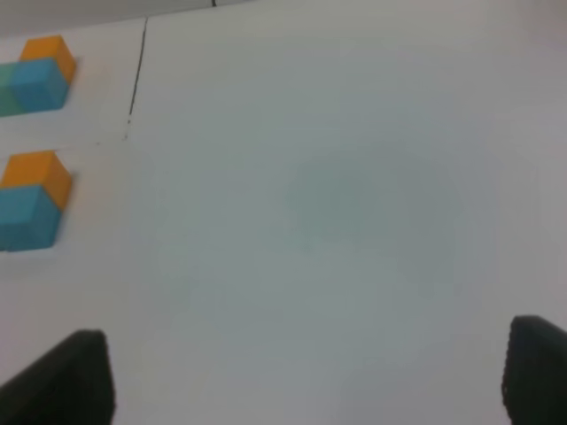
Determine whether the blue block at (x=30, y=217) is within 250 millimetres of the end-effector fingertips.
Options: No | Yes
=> No
